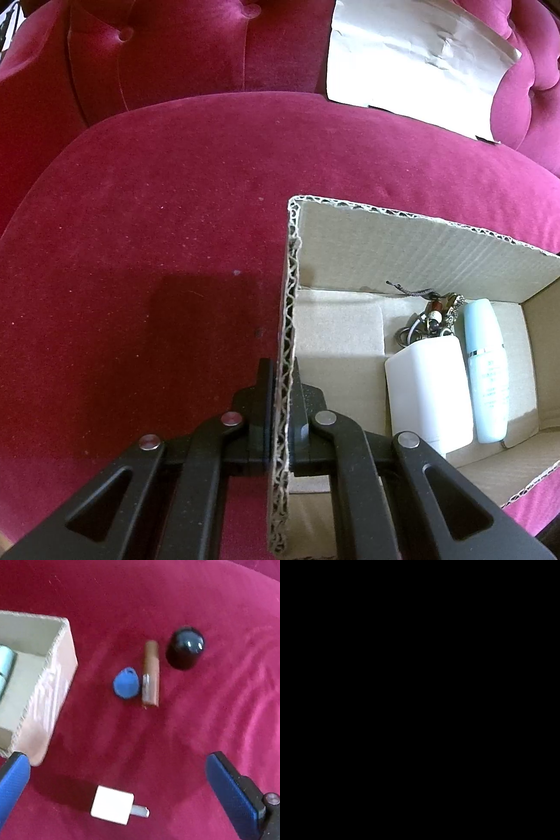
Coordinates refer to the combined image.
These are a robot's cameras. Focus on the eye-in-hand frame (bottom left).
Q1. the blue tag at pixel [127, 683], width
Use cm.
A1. Just about 2.8 cm.

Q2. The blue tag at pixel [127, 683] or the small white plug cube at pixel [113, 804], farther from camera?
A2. Farther: the blue tag

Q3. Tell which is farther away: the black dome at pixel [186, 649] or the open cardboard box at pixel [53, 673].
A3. The black dome is the farther one.

